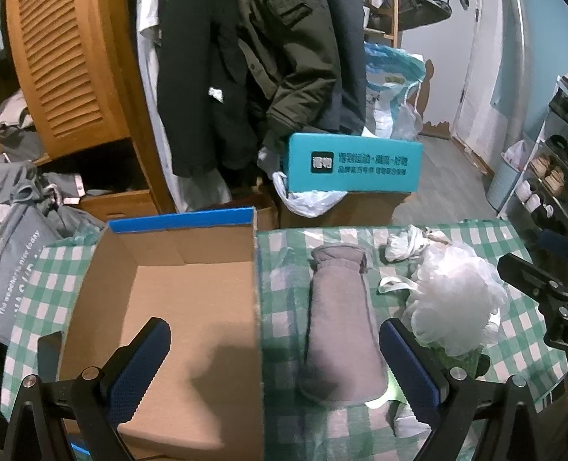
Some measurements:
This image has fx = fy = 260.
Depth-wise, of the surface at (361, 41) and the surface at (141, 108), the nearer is the surface at (361, 41).
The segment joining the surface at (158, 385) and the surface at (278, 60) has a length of 684 millimeters.
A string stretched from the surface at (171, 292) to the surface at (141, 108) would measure 585 millimeters.
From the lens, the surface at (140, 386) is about 68 millimeters away.
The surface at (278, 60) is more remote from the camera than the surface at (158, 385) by 257 millimeters.
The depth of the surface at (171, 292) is 352 millimeters.
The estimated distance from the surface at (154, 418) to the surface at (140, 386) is 263 millimeters.
